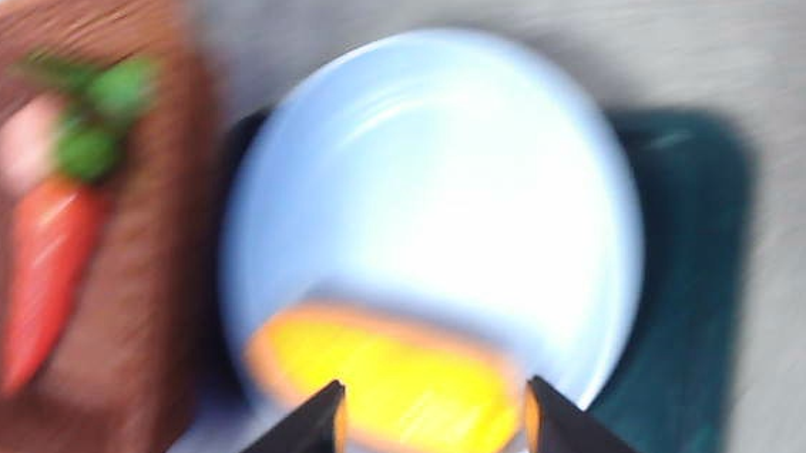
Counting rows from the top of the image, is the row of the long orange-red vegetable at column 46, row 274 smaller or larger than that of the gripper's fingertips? Smaller.
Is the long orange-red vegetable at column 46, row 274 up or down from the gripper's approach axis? Down.
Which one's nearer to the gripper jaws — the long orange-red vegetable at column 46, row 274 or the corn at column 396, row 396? The corn.
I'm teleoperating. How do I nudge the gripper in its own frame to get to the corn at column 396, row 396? Left by 0.6 inches; down by 2.9 inches; forward by 4.2 inches.
